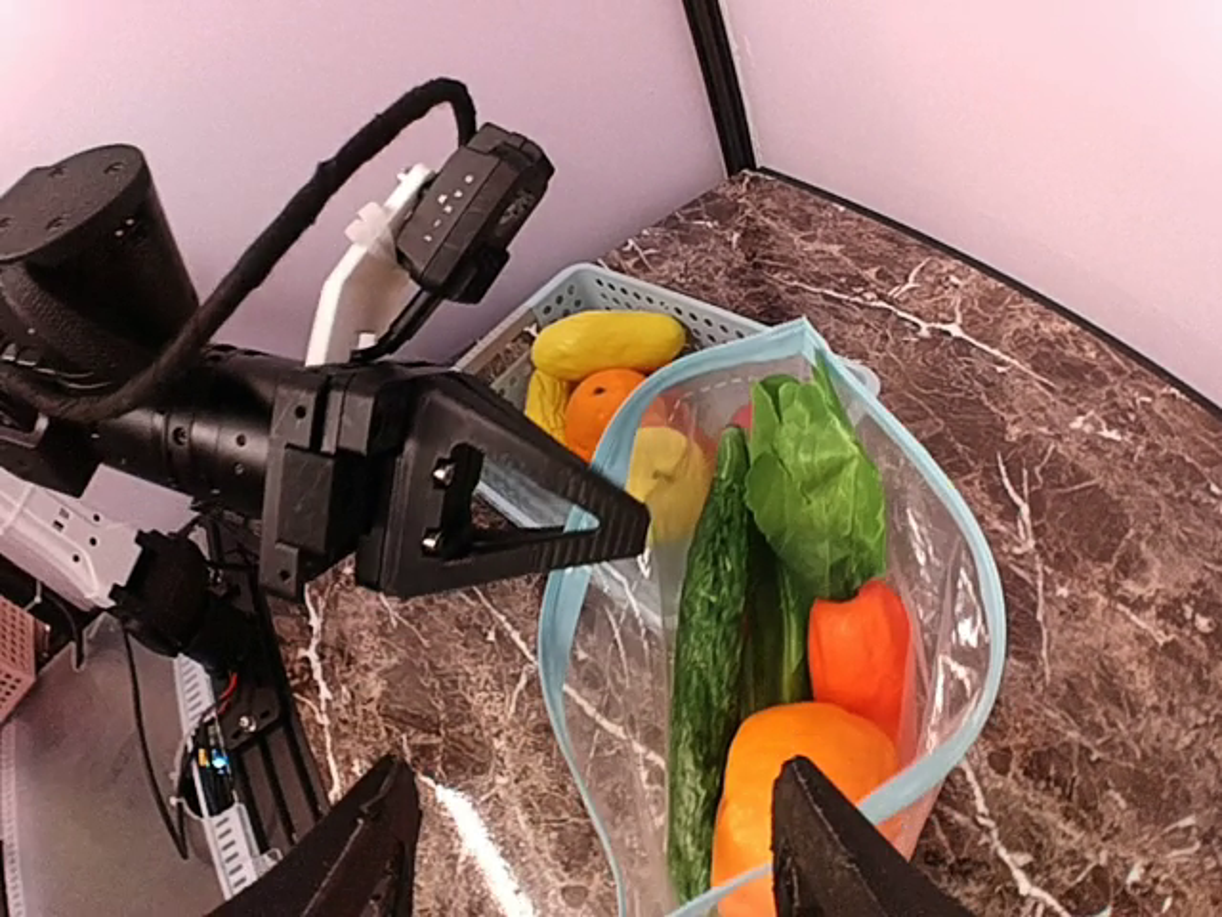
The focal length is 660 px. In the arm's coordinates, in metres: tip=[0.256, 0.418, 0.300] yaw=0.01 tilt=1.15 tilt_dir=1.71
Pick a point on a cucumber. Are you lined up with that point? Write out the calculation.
Cucumber: pixel (711, 631)
Going straight down, the gripper lands at: (712, 852)
Gap right in the picture ≈ 0.008 m
Gap up in the picture ≈ 0.074 m
Picture right, in the arm's axes = (cos(yaw), sin(yaw)) = (cos(0.01), sin(0.01)) = (1.000, 0.010)
Picture up, in the arm's axes = (-sin(yaw), cos(yaw)) = (-0.010, 1.000)
Move = gap right × picture right + gap up × picture up = 0.008 × (1.000, 0.010) + 0.074 × (-0.010, 1.000) = (0.007, 0.074) m
Target = tip + move = (0.256, 0.418) + (0.007, 0.074) = (0.263, 0.492) m
Distance to move = √(0.007² + 0.074²) = 0.074 m
Lined up (within 0.02 m)? 0.074 ≥ 0.02, so no
